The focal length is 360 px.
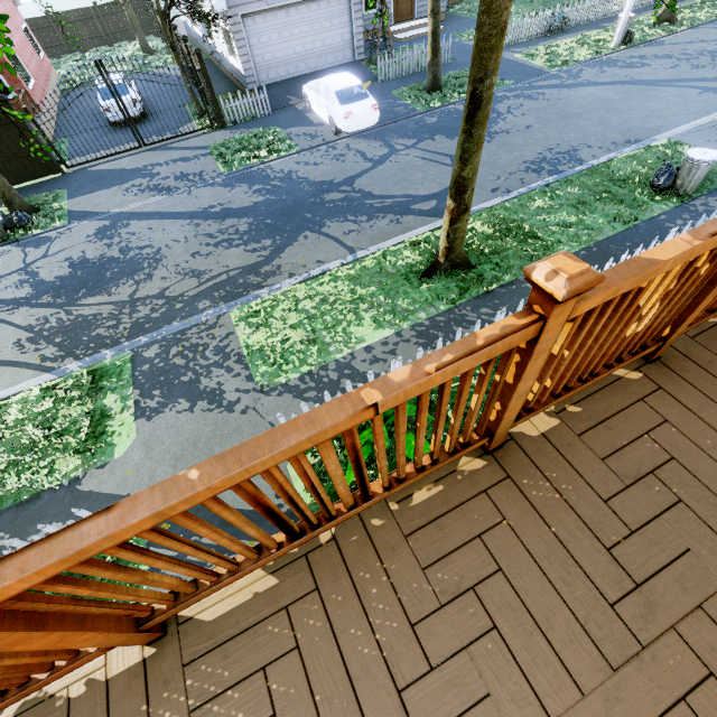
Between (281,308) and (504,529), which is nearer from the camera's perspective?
(504,529)

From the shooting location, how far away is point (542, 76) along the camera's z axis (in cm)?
1584

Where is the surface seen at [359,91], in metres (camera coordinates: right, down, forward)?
(0.02, -10.56, 14.16)

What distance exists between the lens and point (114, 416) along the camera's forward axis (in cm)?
695

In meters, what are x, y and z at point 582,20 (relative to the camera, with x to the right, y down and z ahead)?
(12.12, -18.31, 19.44)

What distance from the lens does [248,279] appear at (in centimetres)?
923

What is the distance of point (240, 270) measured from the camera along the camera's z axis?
31.1 ft

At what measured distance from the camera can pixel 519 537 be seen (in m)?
1.55

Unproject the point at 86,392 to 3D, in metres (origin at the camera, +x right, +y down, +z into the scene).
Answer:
(-5.64, 0.71, 7.44)

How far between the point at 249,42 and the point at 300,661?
2094 cm

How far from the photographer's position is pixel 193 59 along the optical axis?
15398 mm

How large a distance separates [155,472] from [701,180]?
14.7 meters

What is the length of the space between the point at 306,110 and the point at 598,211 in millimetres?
12900

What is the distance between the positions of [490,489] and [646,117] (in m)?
16.9

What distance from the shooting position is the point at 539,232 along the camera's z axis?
8.97 meters

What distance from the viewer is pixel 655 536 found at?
59.2 inches

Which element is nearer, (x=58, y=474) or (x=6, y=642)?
(x=6, y=642)

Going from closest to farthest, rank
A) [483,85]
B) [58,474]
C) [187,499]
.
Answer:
1. [187,499]
2. [483,85]
3. [58,474]

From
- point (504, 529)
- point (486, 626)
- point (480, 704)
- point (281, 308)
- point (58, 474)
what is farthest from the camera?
point (281, 308)

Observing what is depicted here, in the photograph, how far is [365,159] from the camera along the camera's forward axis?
12.6 meters

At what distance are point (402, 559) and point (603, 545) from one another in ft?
2.76

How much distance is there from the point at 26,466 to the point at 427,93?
18.7 metres
